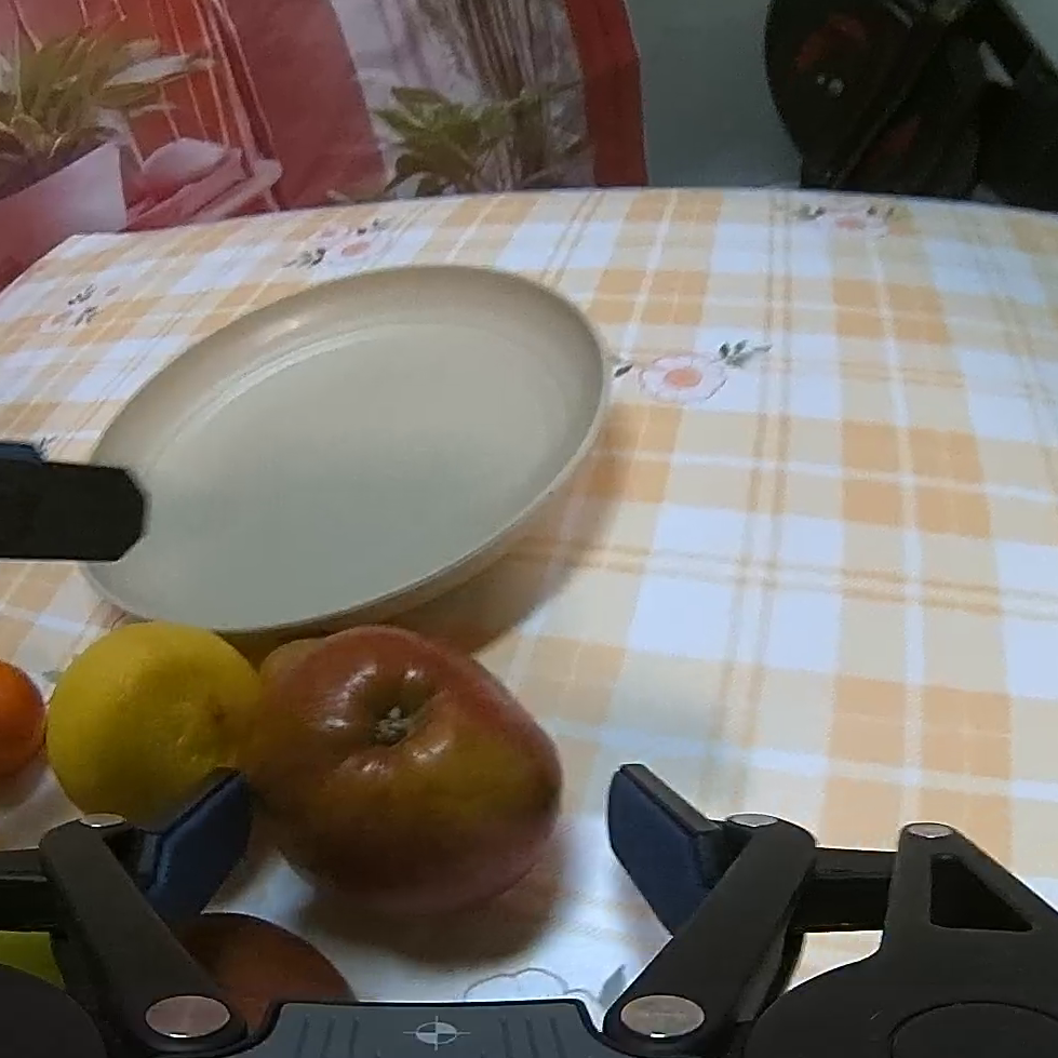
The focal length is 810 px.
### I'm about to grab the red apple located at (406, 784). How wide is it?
5.4 cm

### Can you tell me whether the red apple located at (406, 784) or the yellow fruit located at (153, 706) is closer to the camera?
the red apple

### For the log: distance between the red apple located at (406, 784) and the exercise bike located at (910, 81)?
126.9 cm

